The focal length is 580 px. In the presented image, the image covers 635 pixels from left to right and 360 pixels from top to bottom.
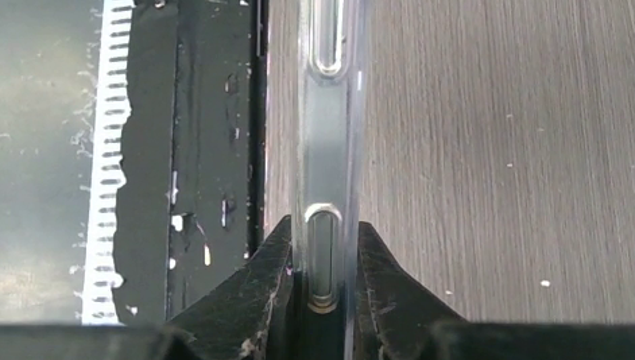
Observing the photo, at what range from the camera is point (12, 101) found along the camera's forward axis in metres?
0.483

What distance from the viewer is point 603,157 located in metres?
0.379

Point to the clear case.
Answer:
(326, 41)

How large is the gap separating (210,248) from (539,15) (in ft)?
0.947

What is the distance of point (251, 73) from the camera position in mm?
445

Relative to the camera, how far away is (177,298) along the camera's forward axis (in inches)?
16.78

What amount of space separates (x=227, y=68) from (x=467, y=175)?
19.8cm

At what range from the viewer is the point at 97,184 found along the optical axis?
453mm

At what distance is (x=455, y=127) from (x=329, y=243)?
324 mm

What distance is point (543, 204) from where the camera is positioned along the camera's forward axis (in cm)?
38.2

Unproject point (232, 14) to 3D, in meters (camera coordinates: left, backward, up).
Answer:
(0.066, -0.455, 0.130)

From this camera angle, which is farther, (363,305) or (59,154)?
(59,154)

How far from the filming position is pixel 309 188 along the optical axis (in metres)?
0.094

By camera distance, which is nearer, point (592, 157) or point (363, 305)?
point (363, 305)

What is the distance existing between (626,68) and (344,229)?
36.4 centimetres

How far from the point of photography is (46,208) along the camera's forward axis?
45.9 cm

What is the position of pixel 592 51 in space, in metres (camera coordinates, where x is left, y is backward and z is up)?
(-0.190, -0.392, 0.088)

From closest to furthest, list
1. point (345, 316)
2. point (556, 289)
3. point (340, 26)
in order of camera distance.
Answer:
point (340, 26) < point (345, 316) < point (556, 289)
